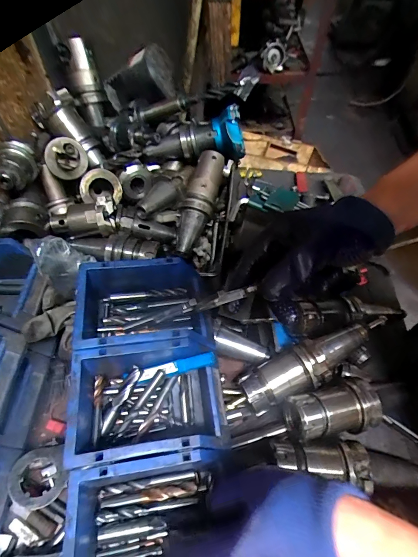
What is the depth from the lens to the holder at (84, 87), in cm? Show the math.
Edge pixels: (71, 37), (100, 127)
Actual size across the view: about 17.8 cm
Apparent size = sqrt((100 - 71)^2 + (127 - 37)^2) = 95 px
Focal length: about 340 px
Distance from the camera = focal length * actual size / apparent size = 340 * 17.8 / 95 = 63.7 cm
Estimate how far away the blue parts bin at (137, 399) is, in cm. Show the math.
Edge pixels: (68, 399), (223, 399)
Actual size across the view: about 16.1 cm
Apparent size = 223 - 68 = 155 px
Distance from the camera = focal length * actual size / apparent size = 340 * 16.1 / 155 = 35.3 cm
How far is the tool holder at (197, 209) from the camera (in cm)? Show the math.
Edge pixels: (214, 151), (184, 256)
Actual size across the view: about 17.3 cm
Apparent size = sqrt((214 - 184)^2 + (256 - 151)^2) = 109 px
Distance from the camera = focal length * actual size / apparent size = 340 * 17.3 / 109 = 54.0 cm
